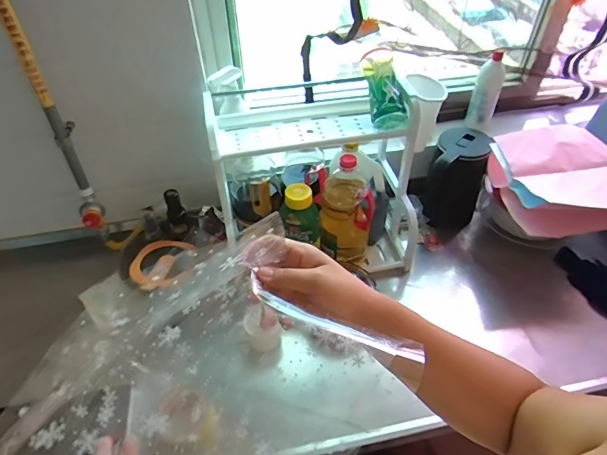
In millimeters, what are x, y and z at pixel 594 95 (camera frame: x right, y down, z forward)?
(764, -346, 1113)

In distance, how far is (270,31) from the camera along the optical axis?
0.97 meters

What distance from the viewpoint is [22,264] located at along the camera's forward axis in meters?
1.01

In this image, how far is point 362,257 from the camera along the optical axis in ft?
3.23

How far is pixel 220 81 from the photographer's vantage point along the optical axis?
2.847ft

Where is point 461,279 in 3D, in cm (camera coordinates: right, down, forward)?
(35.4, 11.7, 95.1)

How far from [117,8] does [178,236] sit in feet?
1.47

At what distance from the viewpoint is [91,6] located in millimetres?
776

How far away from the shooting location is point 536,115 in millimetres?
1148

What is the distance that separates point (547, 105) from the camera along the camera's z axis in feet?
3.75

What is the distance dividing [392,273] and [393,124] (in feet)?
1.14

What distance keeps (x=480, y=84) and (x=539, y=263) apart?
44.1 cm

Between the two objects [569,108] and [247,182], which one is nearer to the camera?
[247,182]

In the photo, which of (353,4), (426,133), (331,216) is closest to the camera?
(353,4)

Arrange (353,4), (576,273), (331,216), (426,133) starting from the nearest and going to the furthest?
(353,4) < (331,216) < (576,273) < (426,133)

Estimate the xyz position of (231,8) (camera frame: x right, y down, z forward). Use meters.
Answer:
(-0.143, -0.436, 0.845)

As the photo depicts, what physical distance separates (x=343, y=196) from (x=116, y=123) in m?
0.51

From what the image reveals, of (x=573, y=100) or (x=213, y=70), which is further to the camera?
(x=573, y=100)

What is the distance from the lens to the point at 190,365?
1.318 feet

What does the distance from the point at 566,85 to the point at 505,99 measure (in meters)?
0.16

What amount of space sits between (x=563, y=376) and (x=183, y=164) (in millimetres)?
874

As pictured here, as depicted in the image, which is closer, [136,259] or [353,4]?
[353,4]

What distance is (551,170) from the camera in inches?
35.44
